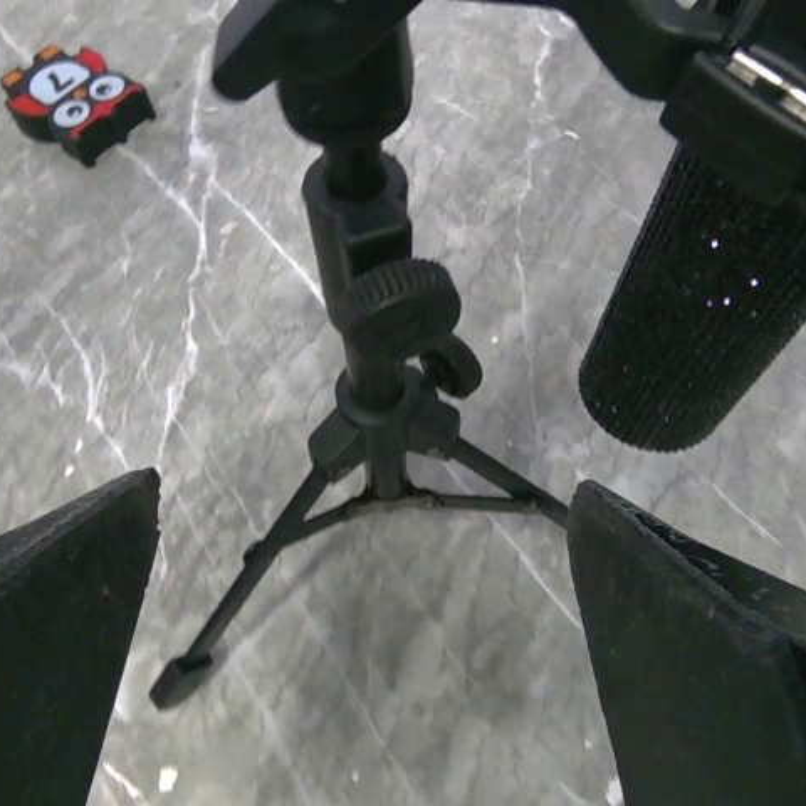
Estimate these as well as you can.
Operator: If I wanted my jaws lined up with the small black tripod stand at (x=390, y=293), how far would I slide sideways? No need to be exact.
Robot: Right 6 millimetres.
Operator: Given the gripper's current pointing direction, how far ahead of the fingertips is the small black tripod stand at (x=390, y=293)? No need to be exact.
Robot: 11 millimetres.
